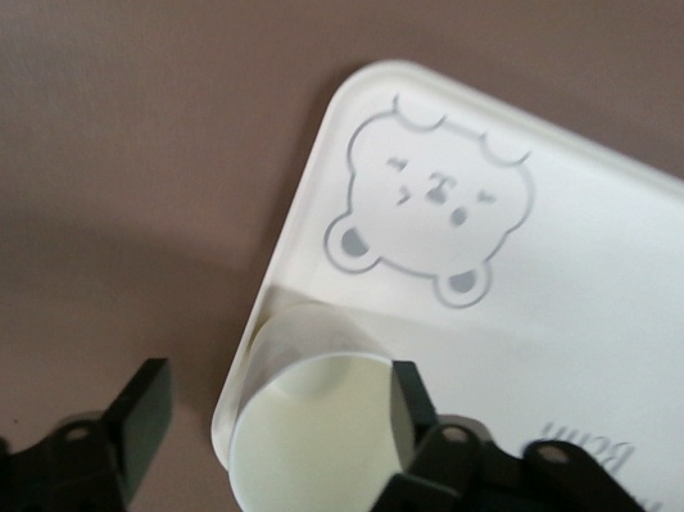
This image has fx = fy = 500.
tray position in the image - column 615, row 281
